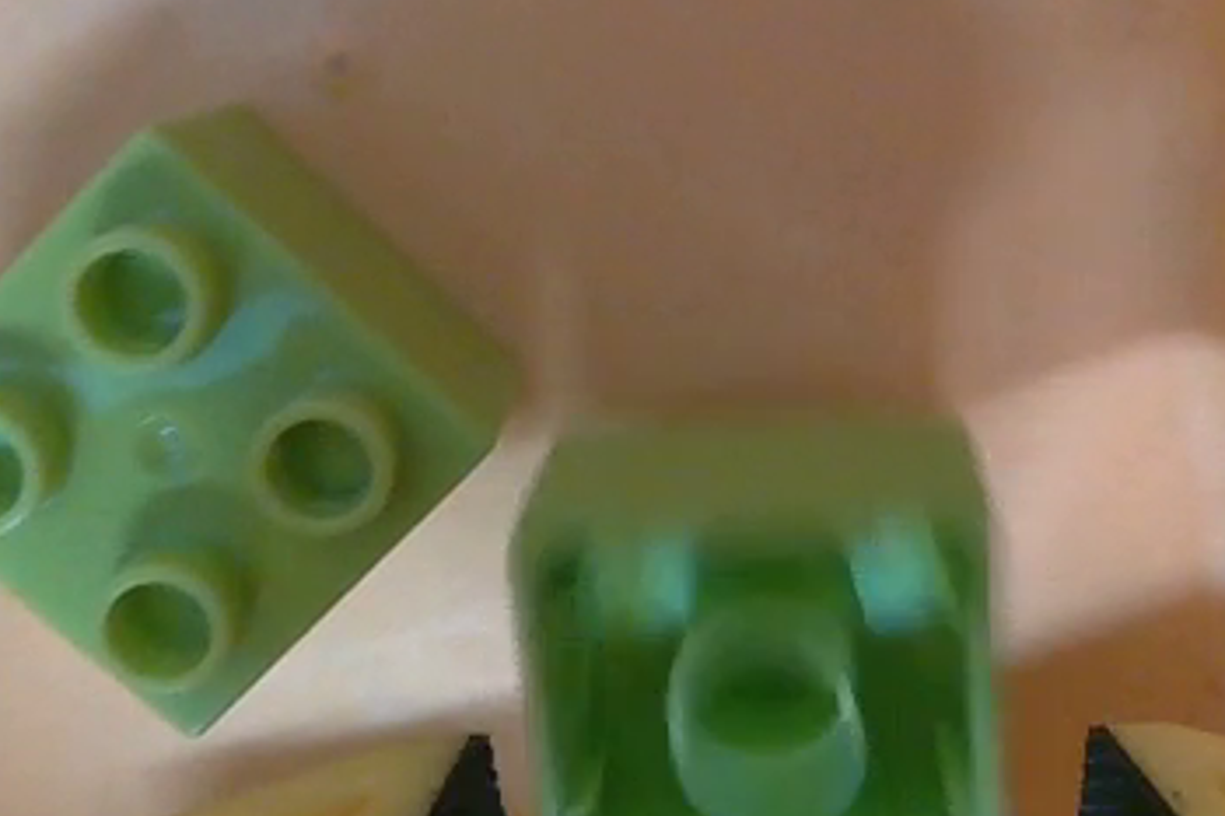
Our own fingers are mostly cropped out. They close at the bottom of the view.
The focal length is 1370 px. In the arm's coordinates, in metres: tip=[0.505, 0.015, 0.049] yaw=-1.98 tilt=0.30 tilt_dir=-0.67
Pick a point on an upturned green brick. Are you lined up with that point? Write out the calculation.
Upturned green brick: pixel (761, 747)
Going straight down, the gripper lands at: (794, 793)
Error right in the picture ≈ -0.002 m
Error up in the picture ≈ 0.006 m
Picture right, in the arm's axes = (cos(yaw), sin(yaw)) = (cos(-1.98), sin(-1.98)) = (-0.398, -0.917)
Picture up, in the arm's axes = (-sin(yaw), cos(yaw)) = (0.917, -0.398)
Move = error right * picture right + error up * picture up = -0.002 * (-0.398, -0.917) + 0.006 * (0.917, -0.398) = (0.006, -0.001) m
New position = tip + move = (0.505, 0.015) + (0.006, -0.001) = (0.511, 0.014) m
Length of the move = sqrt(0.006^2 + (-0.001)^2) = 0.006 m
Lined up (within 0.02 m)? 0.006 < 0.02, so yes
